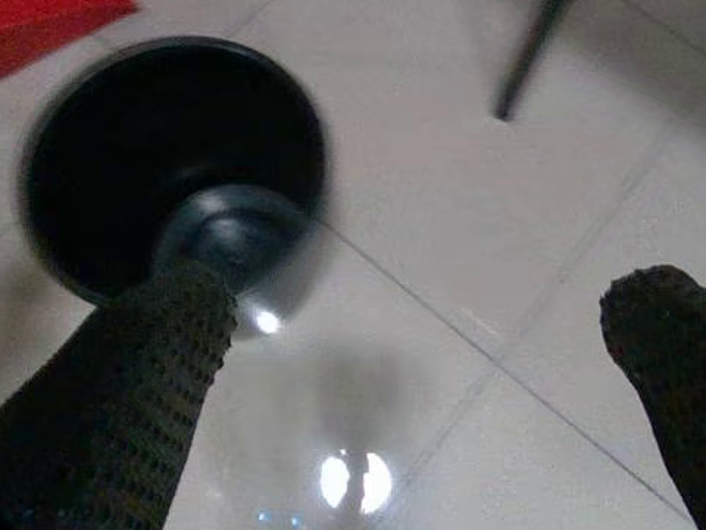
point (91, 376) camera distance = 3 inches.
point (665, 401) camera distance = 3 inches.
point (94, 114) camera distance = 21 inches.
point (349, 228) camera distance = 29 inches.
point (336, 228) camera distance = 29 inches.
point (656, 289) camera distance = 3 inches.
